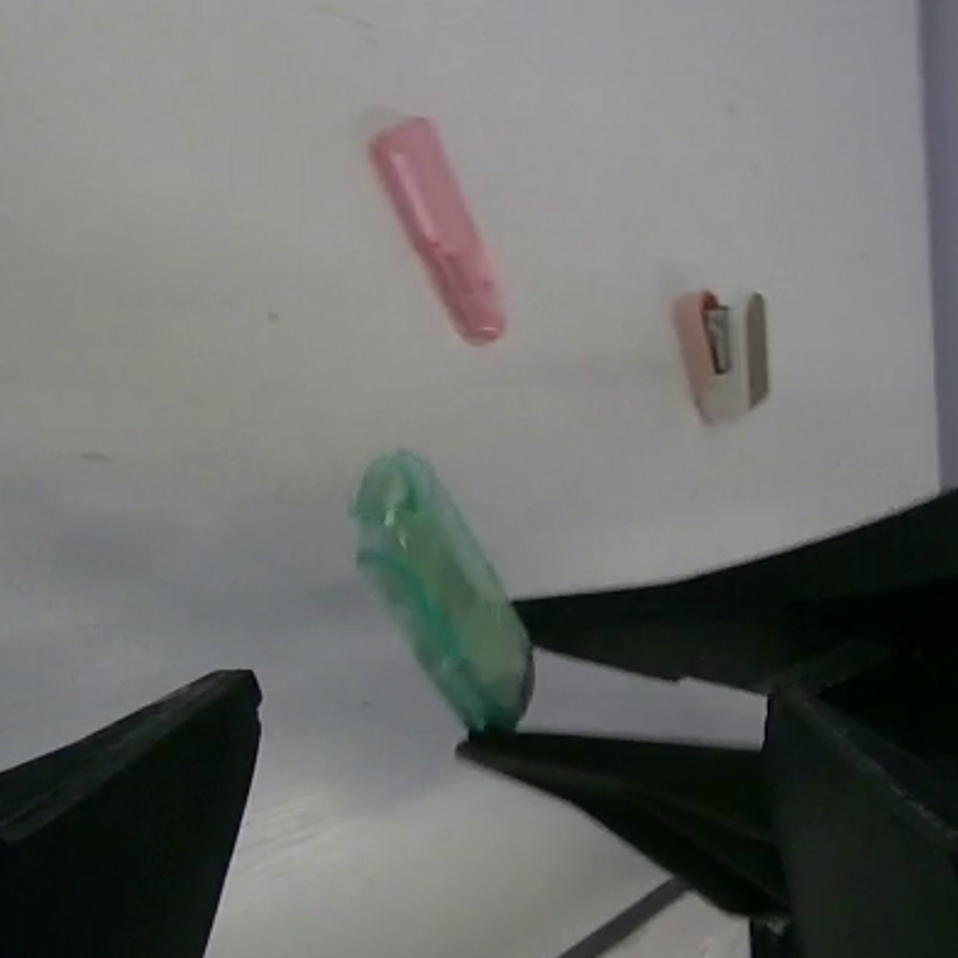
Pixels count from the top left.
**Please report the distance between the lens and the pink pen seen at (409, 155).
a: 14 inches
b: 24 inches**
a: 14 inches

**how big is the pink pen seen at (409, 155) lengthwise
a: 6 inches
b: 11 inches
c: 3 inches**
c: 3 inches

